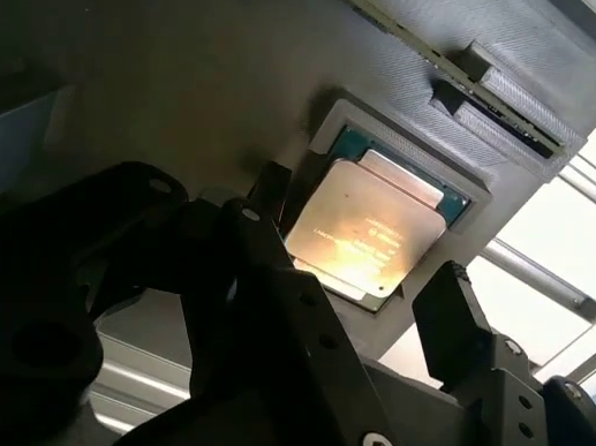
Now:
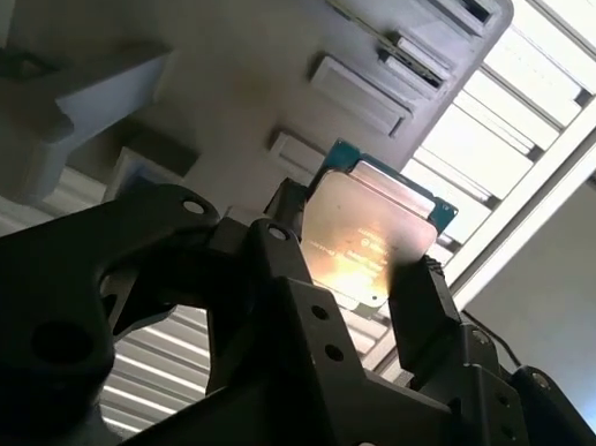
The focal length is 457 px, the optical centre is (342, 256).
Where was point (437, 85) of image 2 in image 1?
[547, 153]
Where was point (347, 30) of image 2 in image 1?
[379, 48]
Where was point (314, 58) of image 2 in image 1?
[317, 97]
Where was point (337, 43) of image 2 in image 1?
[360, 70]
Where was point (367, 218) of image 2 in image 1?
moved
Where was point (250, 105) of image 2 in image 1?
[208, 175]
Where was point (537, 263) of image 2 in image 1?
hidden
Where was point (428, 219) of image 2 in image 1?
moved
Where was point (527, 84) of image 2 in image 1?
out of view
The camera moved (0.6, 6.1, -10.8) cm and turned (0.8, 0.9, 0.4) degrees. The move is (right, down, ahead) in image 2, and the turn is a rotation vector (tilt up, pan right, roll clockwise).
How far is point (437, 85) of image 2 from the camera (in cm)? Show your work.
Match in image 1: (547, 153)
Lens distortion: small
Corrected for the turn = (547, 153) rotated by (-0.8, -0.9, -0.4) degrees = (537, 159)
Disparity in x = 537 - 437 = 100 px
Pixels from centre = 537 - 342 = 195 px
Depth = (focal length × move right - pixels from centre × move ahead) / disparity = (457 × 0.6 - 195 × (-10.8)) / 100 = (274.2 - (-2106)) / 100 = 2380.2 / 100 = 23.8 cm
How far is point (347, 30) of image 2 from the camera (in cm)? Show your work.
Match in image 1: (379, 48)
Lens distortion: small
Corrected for the turn = (379, 48) rotated by (-0.8, -0.9, -0.4) degrees = (370, 56)
Disparity in y = 56 - 30 = 26 px
Pixels from centre = 56 - 256 = -200 px
Depth = (focal length × move down - pixels from centre × move ahead) / disparity = (457 × 6.1 - (-200) × (-10.8)) / 26 = (2787.7 - 2160) / 26 = 627.7 / 26 = 24.1 cm
